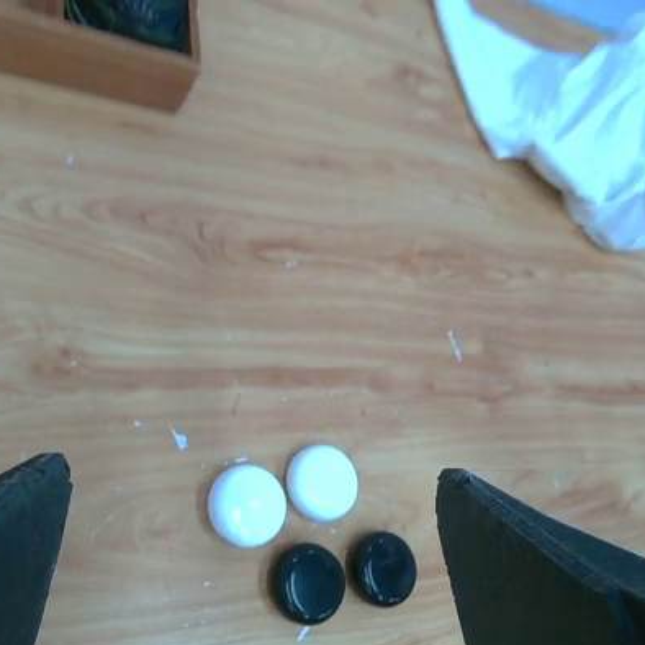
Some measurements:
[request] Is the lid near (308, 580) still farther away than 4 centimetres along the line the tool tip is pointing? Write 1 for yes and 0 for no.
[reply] 1
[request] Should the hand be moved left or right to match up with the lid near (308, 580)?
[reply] I'd say right.
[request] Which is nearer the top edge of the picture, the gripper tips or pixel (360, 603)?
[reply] The gripper tips are nearer the top of the picture than pixel (360, 603).
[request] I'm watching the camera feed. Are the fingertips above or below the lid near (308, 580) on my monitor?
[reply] In the image, the fingertips are above the lid near (308, 580).
